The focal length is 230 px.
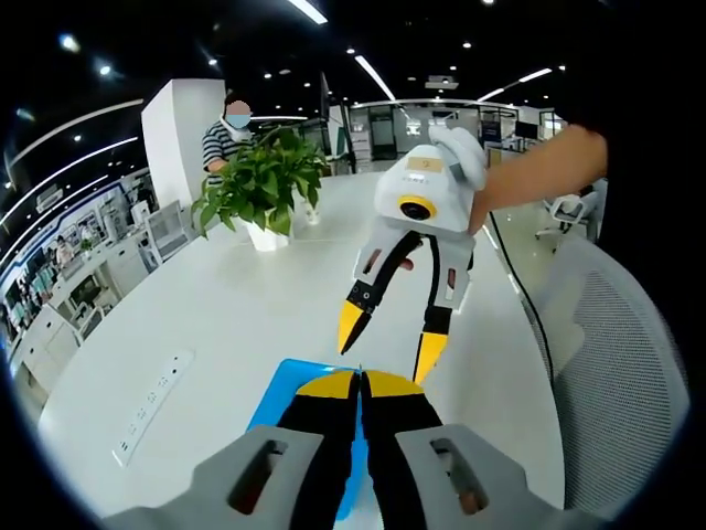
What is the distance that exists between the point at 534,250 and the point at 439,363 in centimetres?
247.6

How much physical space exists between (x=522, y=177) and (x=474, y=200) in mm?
75

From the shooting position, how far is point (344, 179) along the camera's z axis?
1533 mm

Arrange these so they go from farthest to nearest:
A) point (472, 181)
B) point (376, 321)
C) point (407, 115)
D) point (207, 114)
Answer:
point (407, 115) > point (207, 114) > point (376, 321) > point (472, 181)

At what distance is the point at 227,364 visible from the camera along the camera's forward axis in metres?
0.312

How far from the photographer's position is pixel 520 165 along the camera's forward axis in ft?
0.658

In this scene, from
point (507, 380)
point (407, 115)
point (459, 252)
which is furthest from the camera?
point (407, 115)

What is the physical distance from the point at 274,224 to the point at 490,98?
6.562 metres

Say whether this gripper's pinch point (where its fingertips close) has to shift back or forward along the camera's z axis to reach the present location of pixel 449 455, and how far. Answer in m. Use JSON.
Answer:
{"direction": "back", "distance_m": 0.070}

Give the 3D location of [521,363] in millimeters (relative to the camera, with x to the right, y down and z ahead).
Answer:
(229, 138, 245)

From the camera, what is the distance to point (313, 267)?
1.788 feet

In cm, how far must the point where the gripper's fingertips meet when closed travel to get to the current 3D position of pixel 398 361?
20.3

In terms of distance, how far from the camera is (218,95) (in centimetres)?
231.9

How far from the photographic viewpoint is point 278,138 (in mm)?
546

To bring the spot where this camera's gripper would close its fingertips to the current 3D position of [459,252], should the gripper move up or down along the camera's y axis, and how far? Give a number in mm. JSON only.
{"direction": "up", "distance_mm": 70}

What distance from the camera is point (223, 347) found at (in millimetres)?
346

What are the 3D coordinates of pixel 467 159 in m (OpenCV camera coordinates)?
(0.076, -0.073, 0.136)

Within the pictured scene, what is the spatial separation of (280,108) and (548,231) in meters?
5.732

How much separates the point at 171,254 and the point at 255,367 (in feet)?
7.404

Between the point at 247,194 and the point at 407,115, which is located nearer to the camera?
the point at 247,194

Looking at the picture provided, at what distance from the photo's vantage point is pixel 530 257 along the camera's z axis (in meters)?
1.869

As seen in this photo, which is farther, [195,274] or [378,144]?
[378,144]

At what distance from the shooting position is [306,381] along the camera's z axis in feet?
0.879

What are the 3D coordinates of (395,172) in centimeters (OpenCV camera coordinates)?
(2.6, -6.4, 15.1)

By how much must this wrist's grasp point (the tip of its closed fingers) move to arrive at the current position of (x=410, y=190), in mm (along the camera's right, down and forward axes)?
(32, -108, 31)

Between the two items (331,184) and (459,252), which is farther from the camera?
(331,184)

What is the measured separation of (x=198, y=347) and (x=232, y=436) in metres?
0.208
